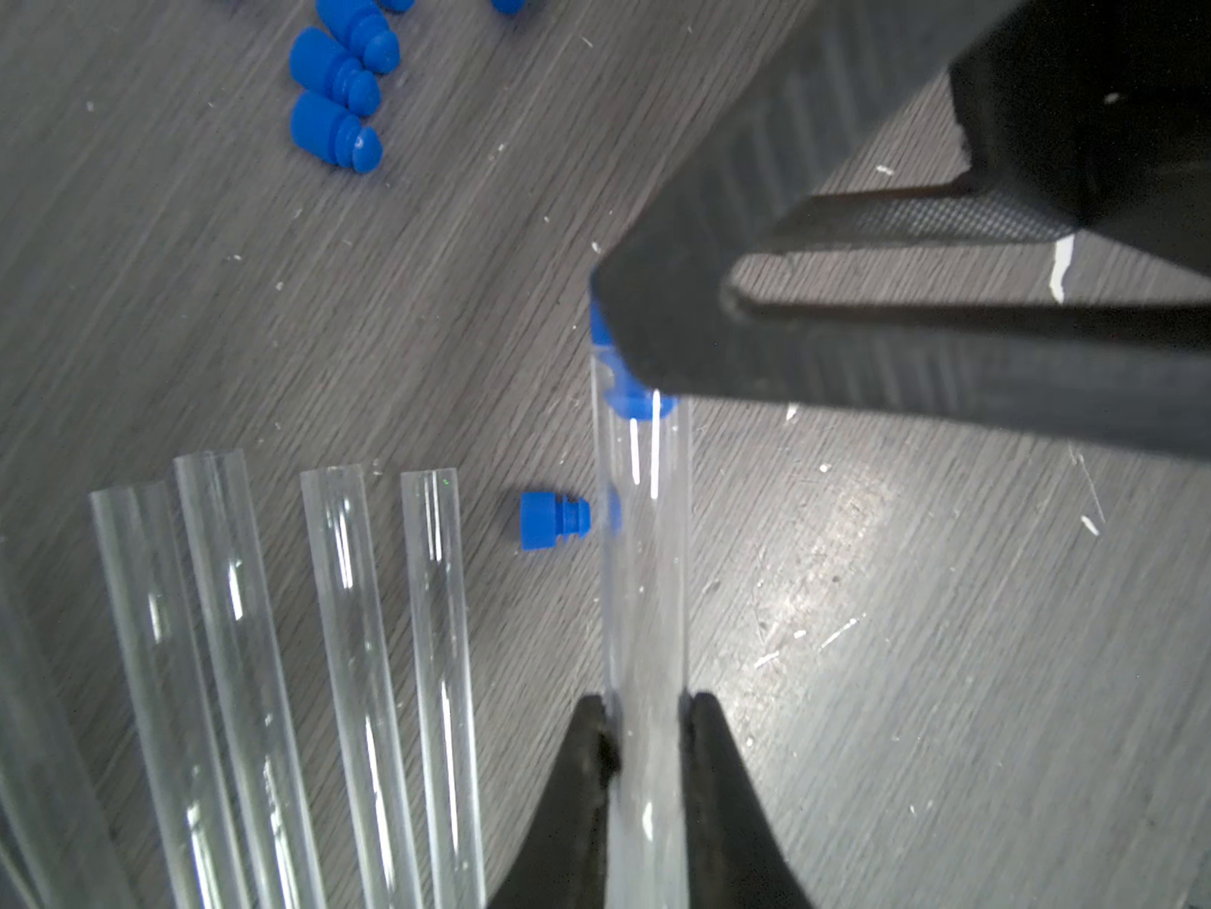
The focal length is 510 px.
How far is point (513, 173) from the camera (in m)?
0.160
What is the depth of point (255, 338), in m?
0.152
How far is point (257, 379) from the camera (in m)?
0.152
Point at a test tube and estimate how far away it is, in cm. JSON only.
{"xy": [152, 610], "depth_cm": 14.7}
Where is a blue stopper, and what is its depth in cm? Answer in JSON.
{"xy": [329, 130], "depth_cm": 14.3}
